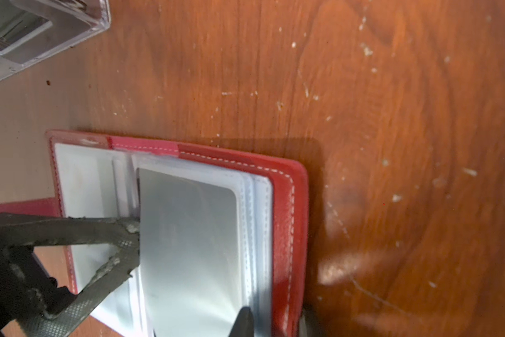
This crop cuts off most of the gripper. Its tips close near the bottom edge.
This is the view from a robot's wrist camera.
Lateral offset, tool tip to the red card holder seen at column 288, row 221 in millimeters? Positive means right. 5
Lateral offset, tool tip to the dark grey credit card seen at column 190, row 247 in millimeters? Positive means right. -31
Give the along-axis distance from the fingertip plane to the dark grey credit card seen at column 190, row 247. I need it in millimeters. 19
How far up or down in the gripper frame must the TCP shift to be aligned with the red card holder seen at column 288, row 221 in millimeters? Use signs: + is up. 33
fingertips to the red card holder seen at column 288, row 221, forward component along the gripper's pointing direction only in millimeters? 8
